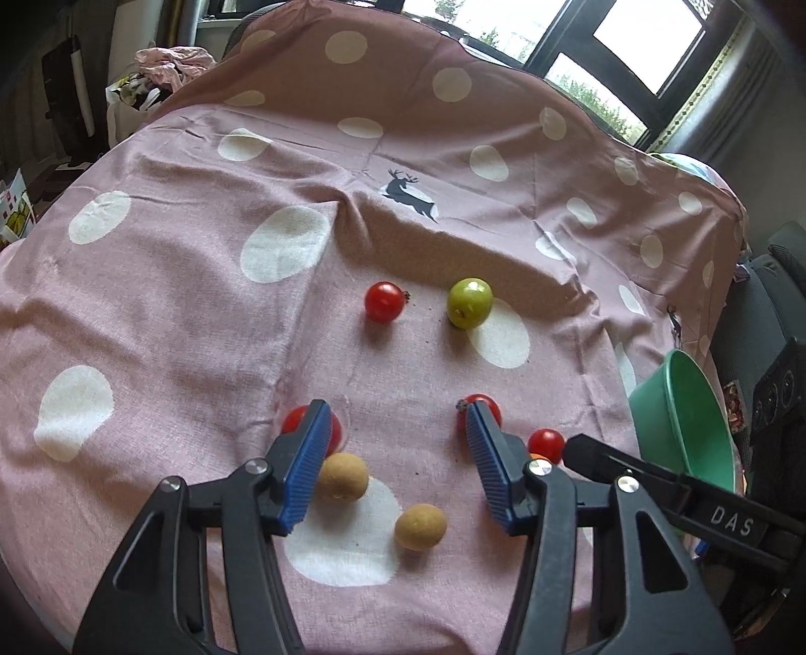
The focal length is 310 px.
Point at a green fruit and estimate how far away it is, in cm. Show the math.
Location: (471, 294)
Opposite edges: (469, 278), (469, 329)
Size in pixels = 329 - 278 = 51 px
Physical size ≈ 3.7 cm
Depth = focal length · physical size / size in pixels = 310 · 3.7 / 51 = 22.5 cm
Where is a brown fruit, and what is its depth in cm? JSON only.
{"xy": [421, 526], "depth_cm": 12.4}
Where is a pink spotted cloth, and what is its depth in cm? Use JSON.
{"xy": [186, 299], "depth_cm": 15.8}
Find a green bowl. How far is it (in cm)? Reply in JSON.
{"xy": [661, 410], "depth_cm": 17.8}
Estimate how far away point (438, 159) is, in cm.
36.7
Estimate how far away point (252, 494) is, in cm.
6.4
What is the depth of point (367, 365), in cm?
18.8
